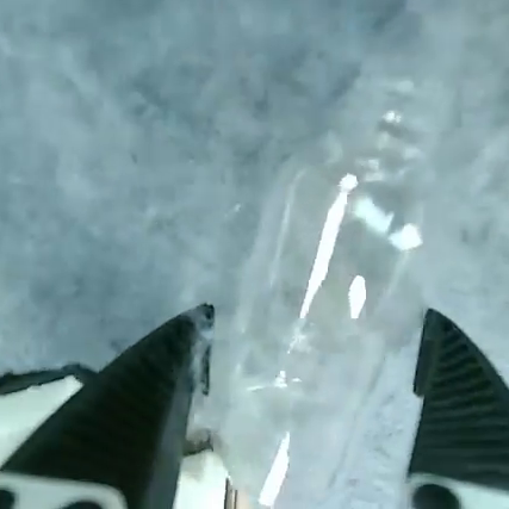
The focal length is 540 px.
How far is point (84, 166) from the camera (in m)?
0.142
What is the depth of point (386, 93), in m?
0.124
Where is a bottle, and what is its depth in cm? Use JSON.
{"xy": [329, 299], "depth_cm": 15.6}
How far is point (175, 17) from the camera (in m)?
0.121
